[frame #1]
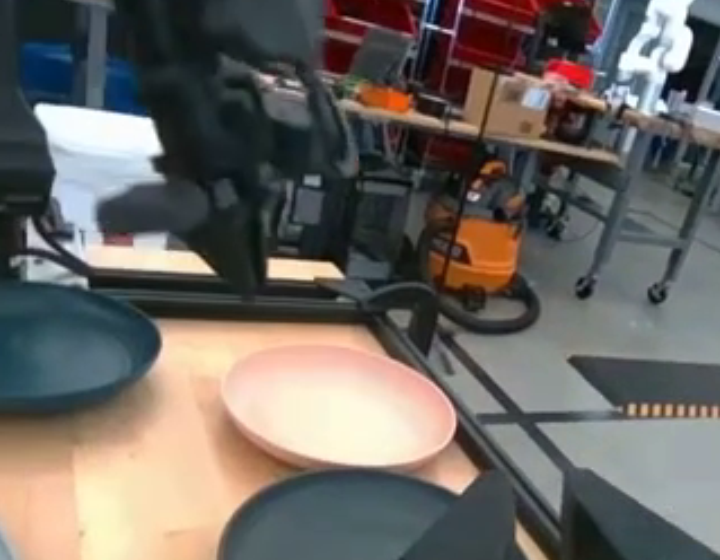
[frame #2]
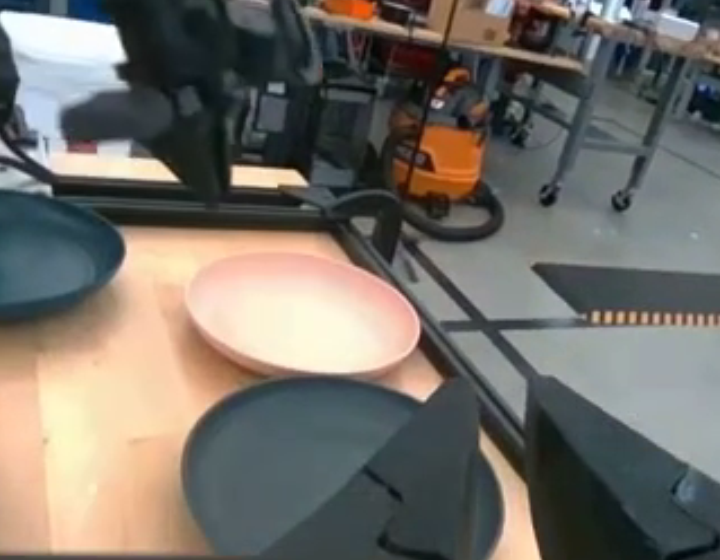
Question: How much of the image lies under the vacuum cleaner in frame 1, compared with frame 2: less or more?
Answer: less

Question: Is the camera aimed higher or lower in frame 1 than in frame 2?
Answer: higher

